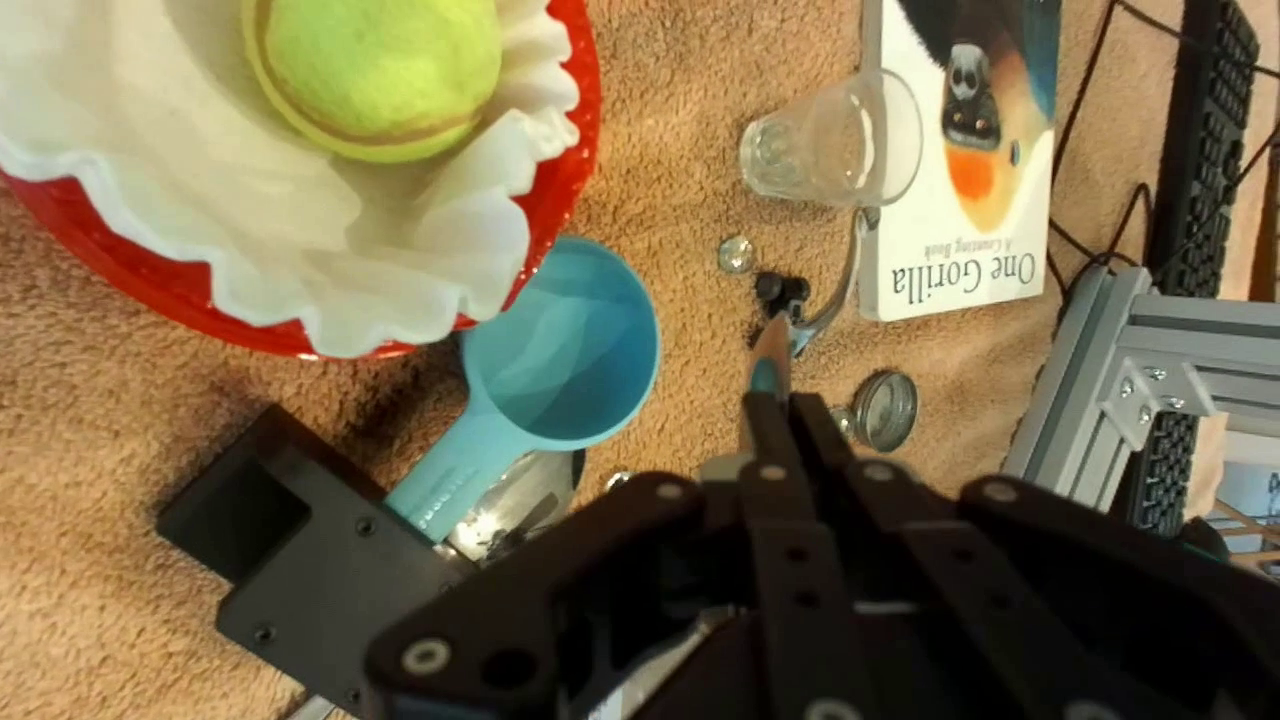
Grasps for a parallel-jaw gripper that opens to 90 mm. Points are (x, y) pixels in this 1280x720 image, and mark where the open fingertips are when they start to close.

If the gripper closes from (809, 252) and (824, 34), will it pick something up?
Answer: Yes

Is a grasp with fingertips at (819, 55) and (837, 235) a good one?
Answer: Yes

